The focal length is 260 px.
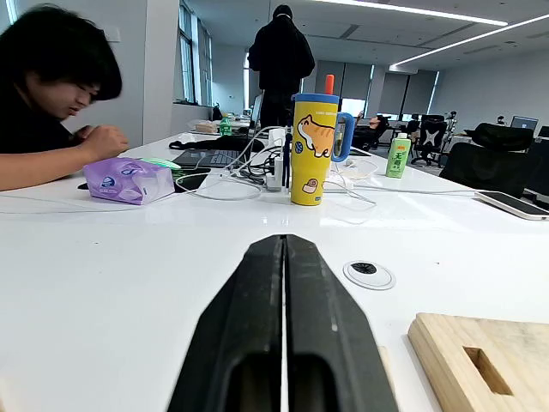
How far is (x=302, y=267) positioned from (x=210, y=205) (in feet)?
1.493

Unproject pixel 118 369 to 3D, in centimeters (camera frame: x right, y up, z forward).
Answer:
(-10.9, -9.8, 17.6)

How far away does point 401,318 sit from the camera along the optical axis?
240mm

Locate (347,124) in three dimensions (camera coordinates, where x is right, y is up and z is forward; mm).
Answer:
(142, 208, 543)

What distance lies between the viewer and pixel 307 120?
0.482m

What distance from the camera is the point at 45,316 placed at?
8.45 inches

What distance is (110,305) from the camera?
23.2cm

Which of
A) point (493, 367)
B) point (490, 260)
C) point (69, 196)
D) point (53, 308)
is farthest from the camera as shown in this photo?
point (69, 196)

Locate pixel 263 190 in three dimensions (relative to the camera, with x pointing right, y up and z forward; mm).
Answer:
(-40, 85, 639)

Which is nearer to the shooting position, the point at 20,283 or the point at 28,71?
the point at 20,283

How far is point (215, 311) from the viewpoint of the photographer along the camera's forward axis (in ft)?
0.204

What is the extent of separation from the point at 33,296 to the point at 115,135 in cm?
54.7

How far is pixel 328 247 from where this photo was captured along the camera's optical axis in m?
0.366

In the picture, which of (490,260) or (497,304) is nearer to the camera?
(497,304)

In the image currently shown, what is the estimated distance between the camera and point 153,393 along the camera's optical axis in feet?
0.534

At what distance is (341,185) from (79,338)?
0.583 m

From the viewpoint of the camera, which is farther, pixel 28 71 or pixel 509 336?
pixel 28 71

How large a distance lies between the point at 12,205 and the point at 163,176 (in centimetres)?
24.1

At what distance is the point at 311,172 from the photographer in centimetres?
51.9

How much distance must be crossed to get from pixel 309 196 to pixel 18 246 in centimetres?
44.8

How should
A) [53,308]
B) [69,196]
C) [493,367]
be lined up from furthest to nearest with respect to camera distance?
[69,196] > [53,308] > [493,367]

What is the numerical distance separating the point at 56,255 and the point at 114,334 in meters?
0.171

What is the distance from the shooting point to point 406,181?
83.0 centimetres
